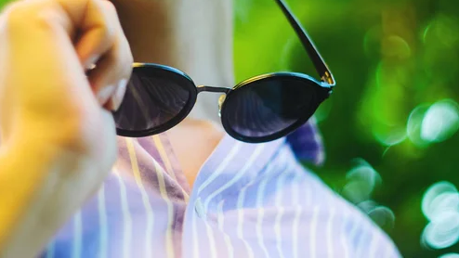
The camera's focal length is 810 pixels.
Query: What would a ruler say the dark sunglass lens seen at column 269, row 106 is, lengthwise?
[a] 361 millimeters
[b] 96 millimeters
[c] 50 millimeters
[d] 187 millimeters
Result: c
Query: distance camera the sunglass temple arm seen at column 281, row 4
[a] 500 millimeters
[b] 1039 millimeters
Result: a
